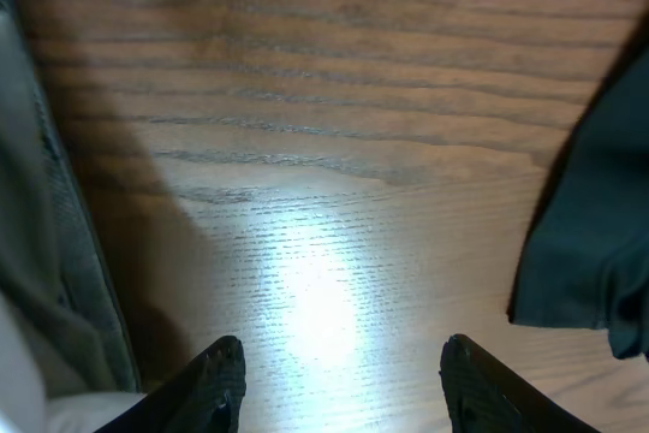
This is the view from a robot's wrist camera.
How far forward is the dark fabric seen at (623, 268), measured from the fingertips along where the gripper points? (Unit: mm) Tell me briefly.
141 mm.
The dark fabric seen at (623, 268) sideways from the fingers: how far? (Unit: mm) Tell me briefly.
182 mm right.
